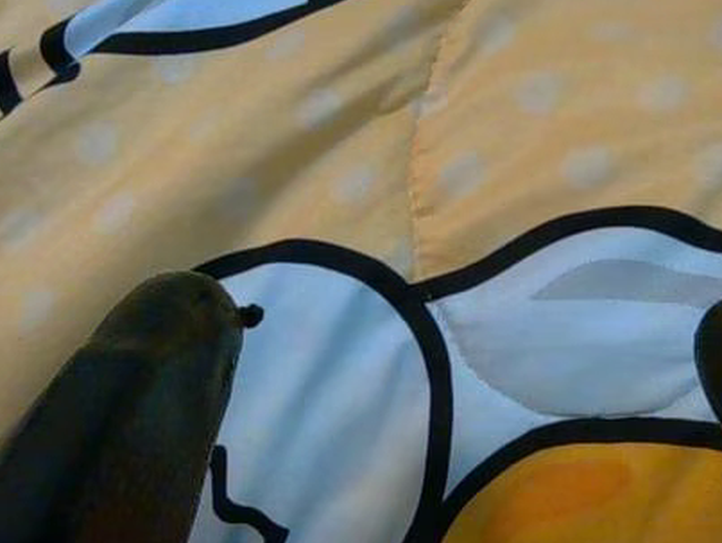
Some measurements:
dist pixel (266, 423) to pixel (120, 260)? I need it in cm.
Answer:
5.4
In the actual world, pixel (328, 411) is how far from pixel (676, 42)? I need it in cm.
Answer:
12.5
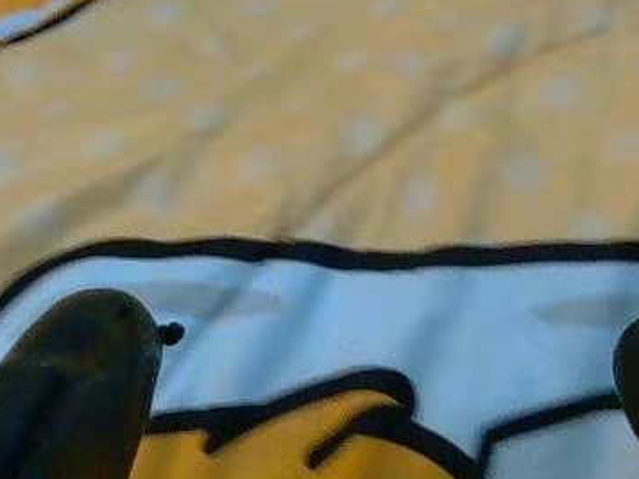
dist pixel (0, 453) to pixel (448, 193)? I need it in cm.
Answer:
14.8
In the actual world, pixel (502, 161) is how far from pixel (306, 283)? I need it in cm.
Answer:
6.2
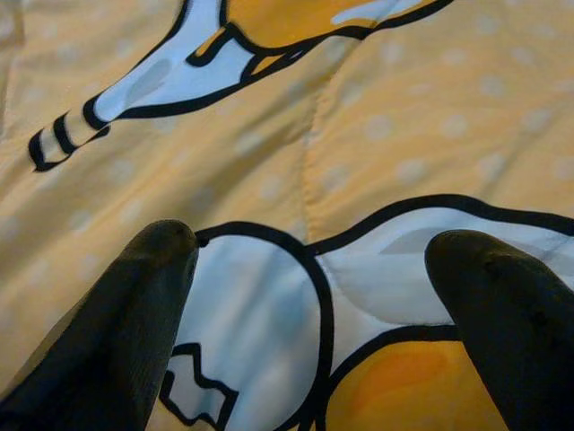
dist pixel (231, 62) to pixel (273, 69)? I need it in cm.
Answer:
2.1
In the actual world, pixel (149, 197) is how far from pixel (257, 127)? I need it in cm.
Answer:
5.6
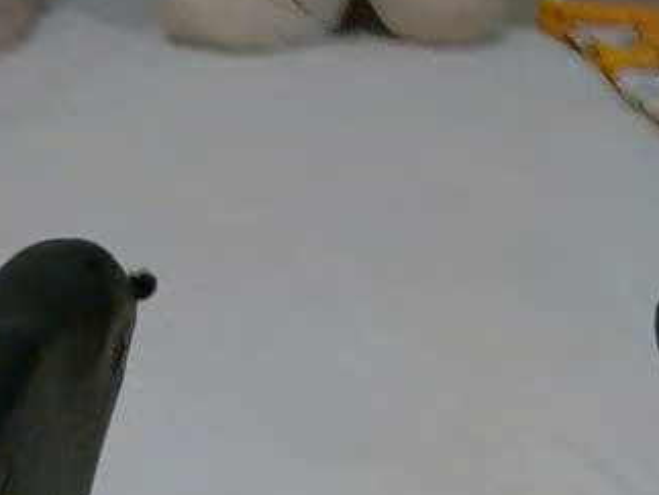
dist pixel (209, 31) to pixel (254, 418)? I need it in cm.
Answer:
73.5
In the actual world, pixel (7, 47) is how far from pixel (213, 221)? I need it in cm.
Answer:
59.2
